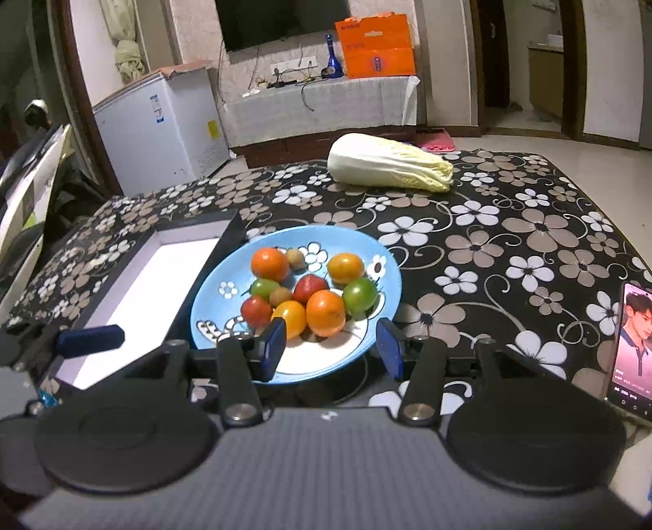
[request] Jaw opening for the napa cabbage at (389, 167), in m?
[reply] 0.077
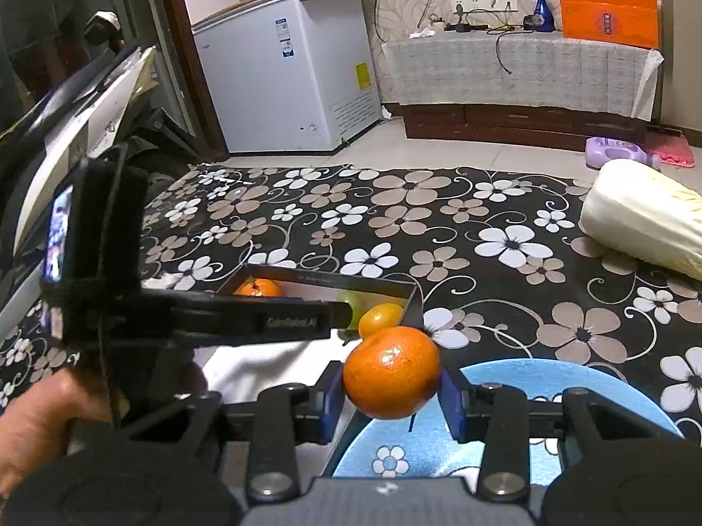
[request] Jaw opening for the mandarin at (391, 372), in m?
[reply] 0.035
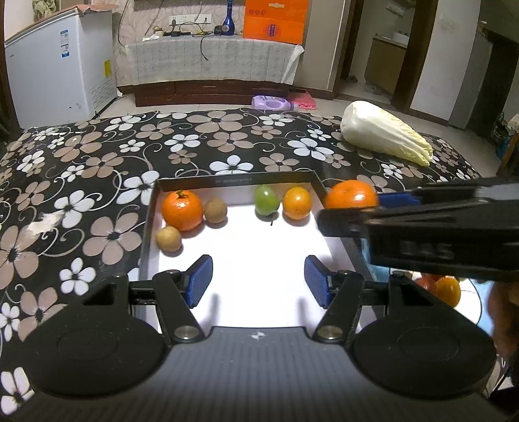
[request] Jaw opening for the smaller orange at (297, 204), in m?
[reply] 0.032
